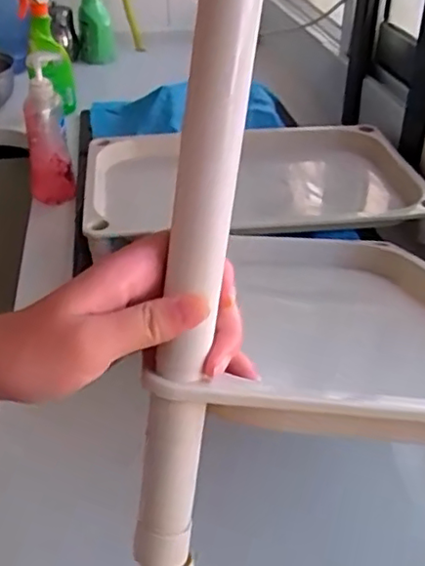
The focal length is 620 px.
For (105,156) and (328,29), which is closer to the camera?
(105,156)

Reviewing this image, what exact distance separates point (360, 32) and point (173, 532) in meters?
1.124

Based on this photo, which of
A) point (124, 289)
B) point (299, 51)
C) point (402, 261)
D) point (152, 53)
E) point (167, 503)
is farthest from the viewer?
point (152, 53)

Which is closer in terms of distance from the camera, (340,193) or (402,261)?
(402,261)

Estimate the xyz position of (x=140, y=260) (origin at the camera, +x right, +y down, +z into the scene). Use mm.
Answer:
(-33, -11, 287)

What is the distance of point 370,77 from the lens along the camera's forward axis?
105.3 cm

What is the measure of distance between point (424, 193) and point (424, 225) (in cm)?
4.4

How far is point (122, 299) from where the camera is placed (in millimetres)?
283

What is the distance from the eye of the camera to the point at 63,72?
48.69 inches

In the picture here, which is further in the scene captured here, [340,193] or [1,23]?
[1,23]

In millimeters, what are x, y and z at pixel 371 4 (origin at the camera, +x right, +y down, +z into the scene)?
(284, -499, 1102)

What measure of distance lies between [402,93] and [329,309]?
1.456 feet

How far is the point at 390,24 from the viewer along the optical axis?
1.085 meters

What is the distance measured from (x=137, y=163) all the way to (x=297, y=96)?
609mm

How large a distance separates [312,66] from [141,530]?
44.70 inches

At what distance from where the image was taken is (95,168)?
34.42 inches

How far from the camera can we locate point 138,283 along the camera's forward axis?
0.287 m

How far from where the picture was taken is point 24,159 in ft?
4.077

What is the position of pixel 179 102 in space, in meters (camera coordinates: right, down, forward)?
(-0.062, -0.334, 1.138)

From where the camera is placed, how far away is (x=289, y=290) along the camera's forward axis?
2.444ft

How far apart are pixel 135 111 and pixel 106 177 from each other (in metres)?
0.402

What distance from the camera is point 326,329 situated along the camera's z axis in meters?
0.741

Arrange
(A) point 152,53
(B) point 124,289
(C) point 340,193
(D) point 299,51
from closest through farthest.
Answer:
1. (B) point 124,289
2. (C) point 340,193
3. (D) point 299,51
4. (A) point 152,53
